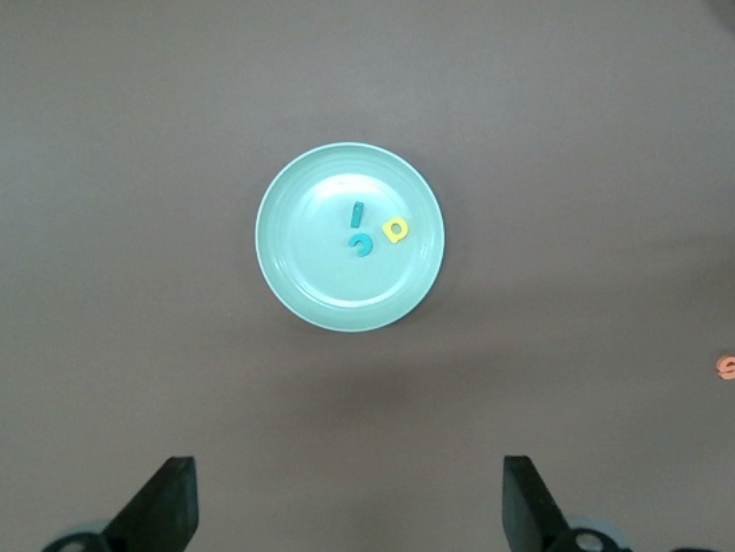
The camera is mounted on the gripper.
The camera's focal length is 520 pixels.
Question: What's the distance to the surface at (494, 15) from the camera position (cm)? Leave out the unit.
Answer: 52.6

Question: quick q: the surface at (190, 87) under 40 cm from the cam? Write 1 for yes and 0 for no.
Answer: 0

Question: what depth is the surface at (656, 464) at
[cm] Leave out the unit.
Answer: 58.7

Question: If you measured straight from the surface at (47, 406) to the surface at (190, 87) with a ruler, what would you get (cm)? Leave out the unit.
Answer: 40.4

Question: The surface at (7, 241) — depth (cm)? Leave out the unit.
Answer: 58.9

